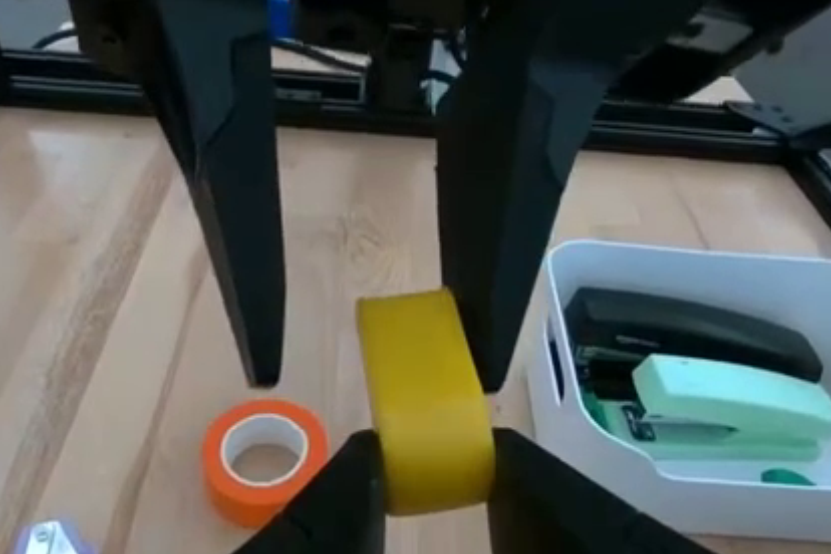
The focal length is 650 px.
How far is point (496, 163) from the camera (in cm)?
11.2
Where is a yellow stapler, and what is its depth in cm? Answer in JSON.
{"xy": [426, 400], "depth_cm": 10.0}
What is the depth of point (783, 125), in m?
0.600
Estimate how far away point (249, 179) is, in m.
0.098
